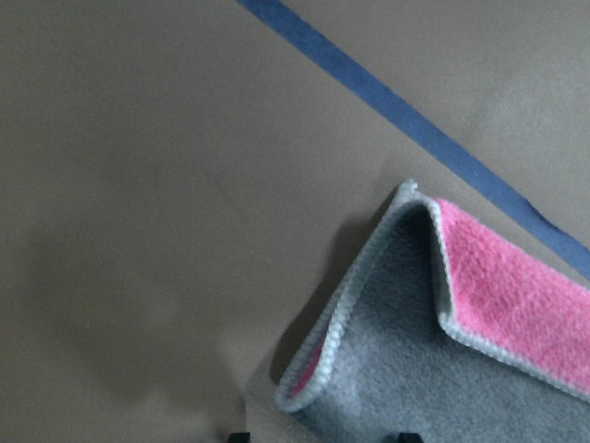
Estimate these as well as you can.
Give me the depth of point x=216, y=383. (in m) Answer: 0.16 m
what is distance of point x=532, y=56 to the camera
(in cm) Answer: 18 cm
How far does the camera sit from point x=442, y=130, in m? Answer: 0.17 m
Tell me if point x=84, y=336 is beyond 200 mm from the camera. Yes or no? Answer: no
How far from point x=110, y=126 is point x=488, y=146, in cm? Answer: 14 cm
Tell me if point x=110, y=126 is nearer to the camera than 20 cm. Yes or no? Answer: yes
